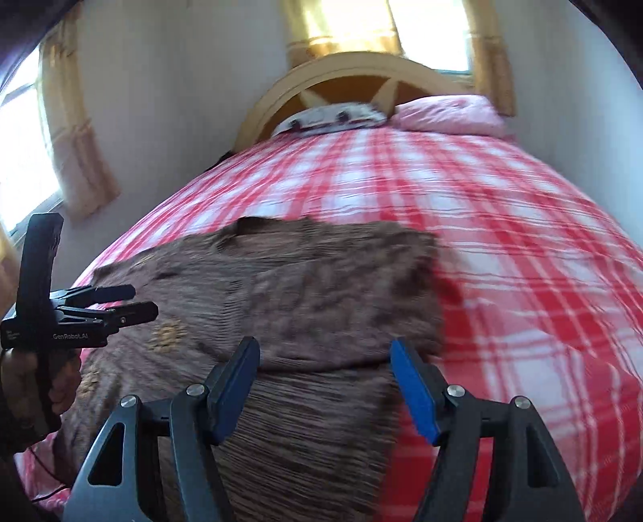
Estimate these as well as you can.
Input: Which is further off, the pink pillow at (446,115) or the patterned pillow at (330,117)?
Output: the patterned pillow
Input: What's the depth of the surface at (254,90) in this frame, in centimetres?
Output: 140.7 centimetres
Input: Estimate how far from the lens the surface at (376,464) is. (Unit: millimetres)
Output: 106 millimetres
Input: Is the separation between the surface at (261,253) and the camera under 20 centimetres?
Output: no
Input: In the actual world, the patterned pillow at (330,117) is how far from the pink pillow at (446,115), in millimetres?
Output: 627 millimetres
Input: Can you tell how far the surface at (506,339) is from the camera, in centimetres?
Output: 15.0 centimetres
